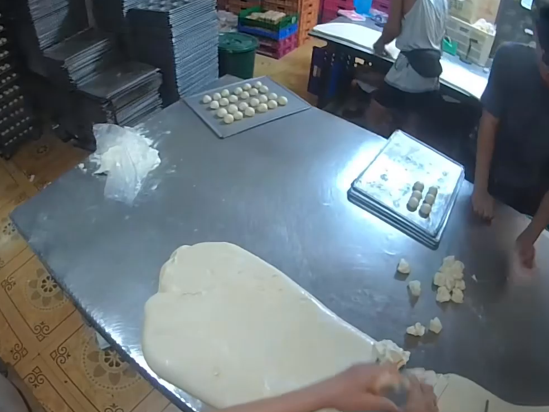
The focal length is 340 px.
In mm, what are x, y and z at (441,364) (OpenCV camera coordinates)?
(428, 394, 719)

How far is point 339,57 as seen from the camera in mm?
2710

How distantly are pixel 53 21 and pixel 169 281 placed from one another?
6.914 ft

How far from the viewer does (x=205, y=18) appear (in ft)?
6.614

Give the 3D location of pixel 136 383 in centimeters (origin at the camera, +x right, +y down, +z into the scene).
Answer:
(-61.2, 82.5, 132.8)

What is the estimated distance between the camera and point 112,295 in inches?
31.39

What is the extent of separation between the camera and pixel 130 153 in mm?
1054

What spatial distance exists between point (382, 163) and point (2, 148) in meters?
3.018

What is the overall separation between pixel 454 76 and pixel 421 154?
3.674ft

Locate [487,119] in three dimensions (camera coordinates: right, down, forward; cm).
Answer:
(81.7, -31.4, 108.6)

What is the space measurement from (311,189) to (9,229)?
1.959 m

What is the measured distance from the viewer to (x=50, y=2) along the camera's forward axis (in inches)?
63.68

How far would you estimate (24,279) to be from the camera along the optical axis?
1.590m

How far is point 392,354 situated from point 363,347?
0.072 metres

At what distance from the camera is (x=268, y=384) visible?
25.83 inches

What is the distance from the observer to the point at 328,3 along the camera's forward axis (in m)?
3.736

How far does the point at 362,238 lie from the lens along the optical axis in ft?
3.266

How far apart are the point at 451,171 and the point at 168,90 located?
5.891ft
